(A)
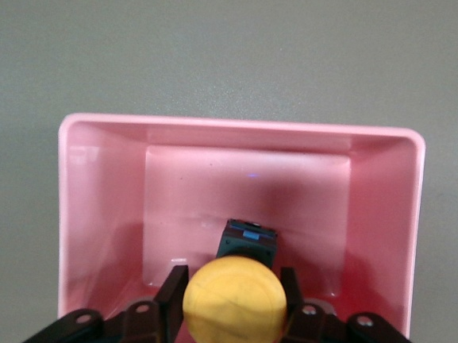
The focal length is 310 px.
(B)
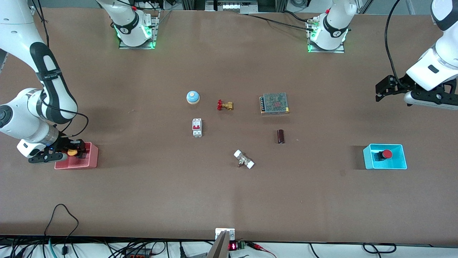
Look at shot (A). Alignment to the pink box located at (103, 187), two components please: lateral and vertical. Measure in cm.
6.1 centimetres to the left, 5.5 centimetres up.
